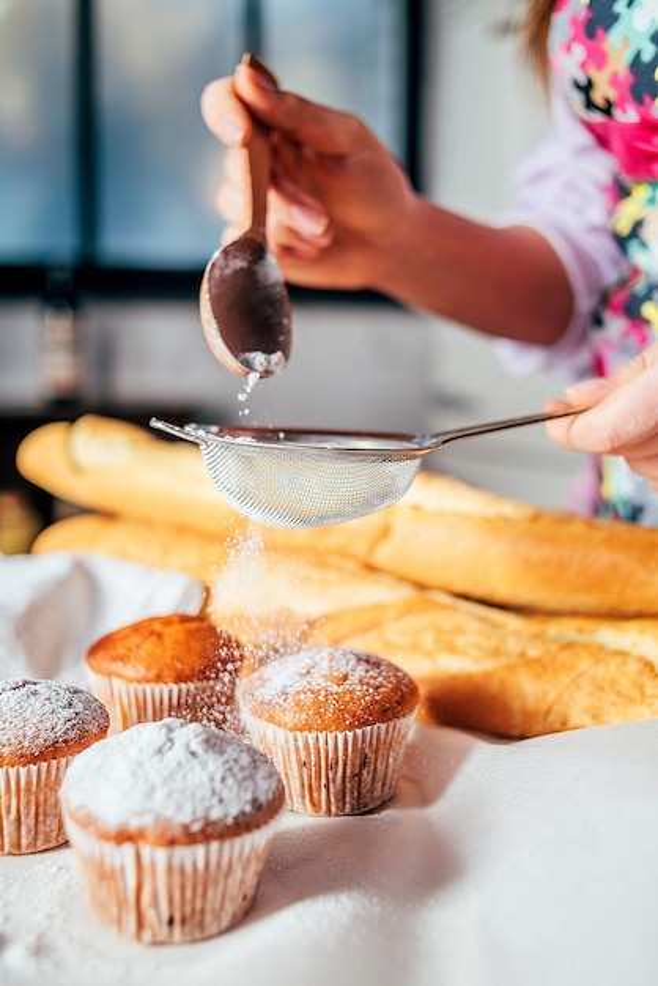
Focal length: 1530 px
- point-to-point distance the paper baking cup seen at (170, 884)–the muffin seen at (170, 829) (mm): 17
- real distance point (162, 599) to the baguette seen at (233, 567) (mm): 43
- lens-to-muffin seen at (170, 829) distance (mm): 483
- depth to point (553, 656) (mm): 599
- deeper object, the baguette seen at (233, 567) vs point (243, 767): baguette seen at (233, 567)
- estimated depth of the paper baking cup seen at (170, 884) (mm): 482
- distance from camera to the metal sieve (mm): 576
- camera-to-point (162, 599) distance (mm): 675
